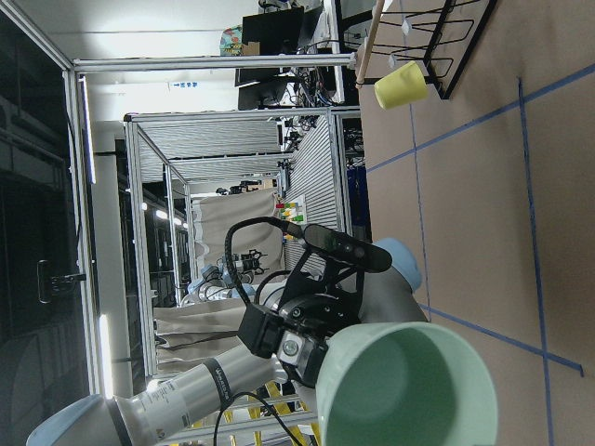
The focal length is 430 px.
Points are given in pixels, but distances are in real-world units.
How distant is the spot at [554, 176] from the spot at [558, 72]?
Around 14.5 centimetres.
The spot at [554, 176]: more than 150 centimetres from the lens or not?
no
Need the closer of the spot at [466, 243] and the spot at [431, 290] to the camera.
Going with the spot at [466, 243].
